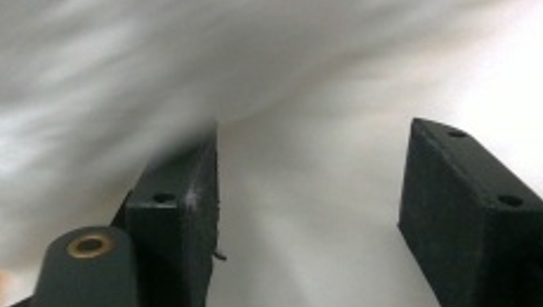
Input: What's the additional depth of the point at (88, 135) compared with the point at (449, 220)? [cm] Format: JSON
Output: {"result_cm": 3.2}
Input: Guess how far the point at (298, 112) is from the lens. [cm] Format: JSON
Output: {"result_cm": 15.7}
Input: Tell me if the point at (322, 180) is beyond 10 cm from the camera. Format: JSON
Output: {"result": true}
Input: please estimate depth for the point at (211, 296)
[cm] Format: JSON
Output: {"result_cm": 13.9}
